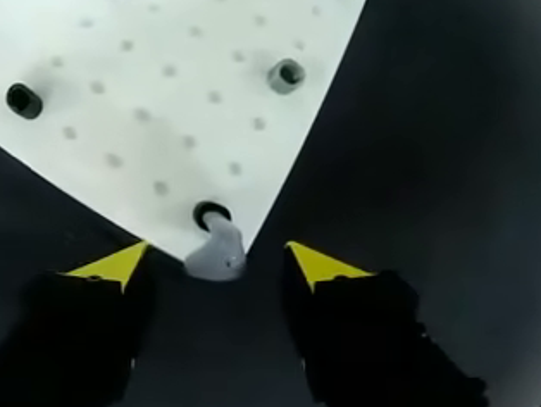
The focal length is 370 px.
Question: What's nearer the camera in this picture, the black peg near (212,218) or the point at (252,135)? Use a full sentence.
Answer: In the comparison between the black peg near (212,218) and the point at (252,135), the closer to the camera is the black peg near (212,218).

